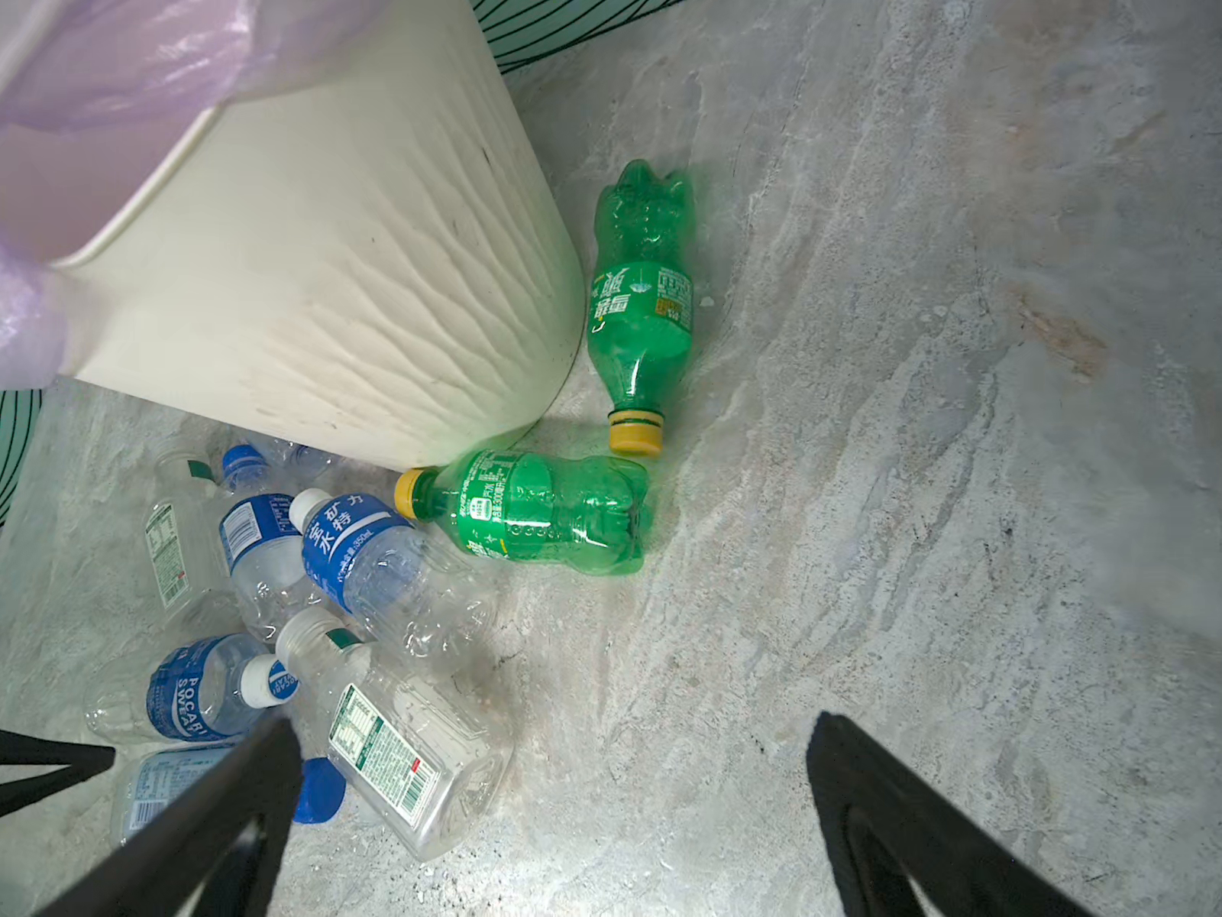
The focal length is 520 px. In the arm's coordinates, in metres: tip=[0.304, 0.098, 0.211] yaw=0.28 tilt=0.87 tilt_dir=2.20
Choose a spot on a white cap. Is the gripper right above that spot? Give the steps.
White cap: at (269, 685)
Where the gripper would land: (694, 678)
Error right in the image ≈ -0.265 m
Error up in the image ≈ -0.006 m
Image right, in the arm's axes = (cos(yaw), sin(yaw)) = (cos(0.28), sin(0.28)) = (0.961, 0.276)
Image up, in the arm's axes = (-sin(yaw), cos(yaw)) = (-0.276, 0.961)
Move = error right × image right + error up × image up = -0.265 × (0.961, 0.276) + (-0.006) × (-0.276, 0.961) = (-0.253, -0.079) m
Goal = tip + move = (0.304, 0.098) + (-0.253, -0.079) = (0.051, 0.019) m
Distance to move = √((-0.253)² + (-0.079)²) = 0.265 m
Lined up (within 0.02 m)? 0.265 ≥ 0.02, so no
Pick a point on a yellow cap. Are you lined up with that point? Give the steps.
Yellow cap: at (635, 428)
Where the gripper would land: (694, 678)
Error right in the image ≈ -0.014 m
Error up in the image ≈ 0.122 m
Image right, in the arm's axes = (cos(yaw), sin(yaw)) = (cos(0.28), sin(0.28)) = (0.961, 0.276)
Image up, in the arm's axes = (-sin(yaw), cos(yaw)) = (-0.276, 0.961)
Move = error right × image right + error up × image up = -0.014 × (0.961, 0.276) + 0.122 × (-0.276, 0.961) = (-0.047, 0.113) m
Goal = tip + move = (0.304, 0.098) + (-0.047, 0.113) = (0.257, 0.211) m
Distance to move = √((-0.047)² + 0.113²) = 0.122 m
Lined up (within 0.02 m)? 0.122 ≥ 0.02, so no
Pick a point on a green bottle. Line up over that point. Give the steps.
Green bottle: at (513, 504)
Where the gripper would land: (694, 678)
Error right in the image ≈ -0.079 m
Error up in the image ≈ 0.083 m
Image right, in the arm's axes = (cos(yaw), sin(yaw)) = (cos(0.28), sin(0.28)) = (0.961, 0.276)
Image up, in the arm's axes = (-sin(yaw), cos(yaw)) = (-0.276, 0.961)
Move = error right × image right + error up × image up = -0.079 × (0.961, 0.276) + 0.083 × (-0.276, 0.961) = (-0.099, 0.058) m
Goal = tip + move = (0.304, 0.098) + (-0.099, 0.058) = (0.205, 0.156) m
Distance to move = √((-0.099)² + 0.058²) = 0.115 m
Lined up before the move (within 0.02 m)? 0.115 ≥ 0.02, so no
